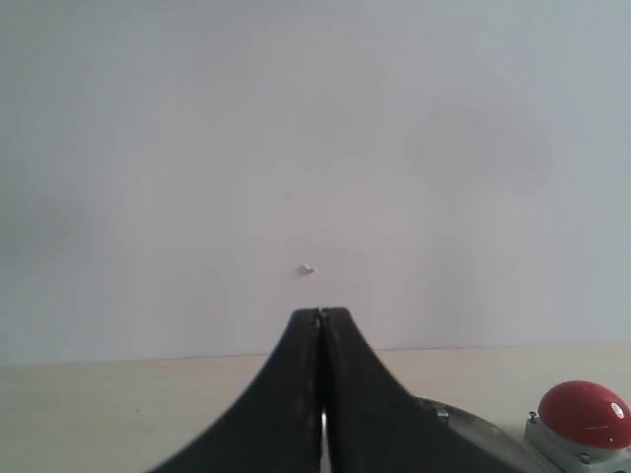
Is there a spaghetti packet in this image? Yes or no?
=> No.
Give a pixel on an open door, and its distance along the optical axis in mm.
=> The camera can't see the open door from here.
